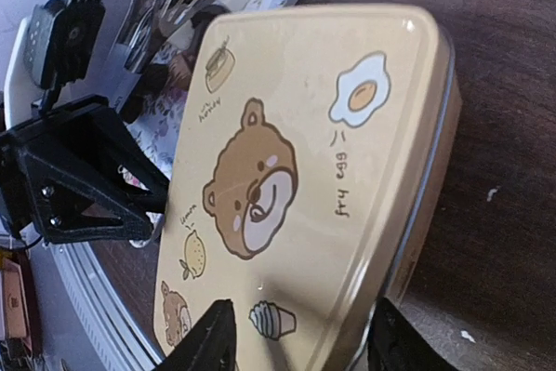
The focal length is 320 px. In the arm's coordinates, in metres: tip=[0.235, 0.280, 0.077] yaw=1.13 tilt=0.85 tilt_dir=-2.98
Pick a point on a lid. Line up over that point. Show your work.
Lid: pixel (312, 108)
Where the gripper would land: (300, 314)
Offset right in the image ≈ 0.010 m
Offset up in the image ≈ 0.066 m
Image right, in the arm's axes = (cos(yaw), sin(yaw)) = (cos(1.13), sin(1.13)) = (0.427, 0.904)
Image up, in the arm's axes = (-sin(yaw), cos(yaw)) = (-0.904, 0.427)
Move = offset right × image right + offset up × image up = 0.010 × (0.427, 0.904) + 0.066 × (-0.904, 0.427) = (-0.055, 0.037) m
New position = tip + move = (0.235, 0.280) + (-0.055, 0.037) = (0.180, 0.317) m
Length of the move = √((-0.055)² + 0.037²) = 0.066 m
Lined up to begin with (within 0.02 m)? 0.066 ≥ 0.02, so no
